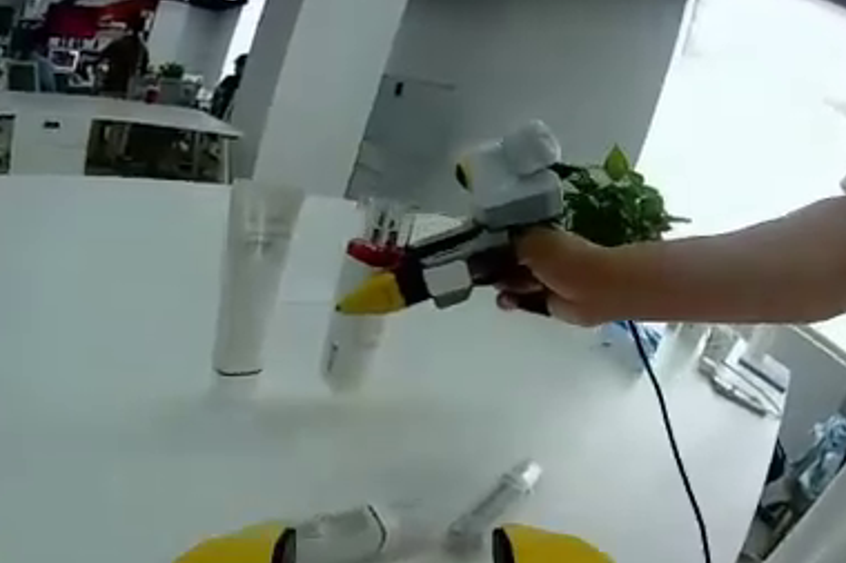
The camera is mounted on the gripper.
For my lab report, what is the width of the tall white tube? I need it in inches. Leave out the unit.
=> 1.8
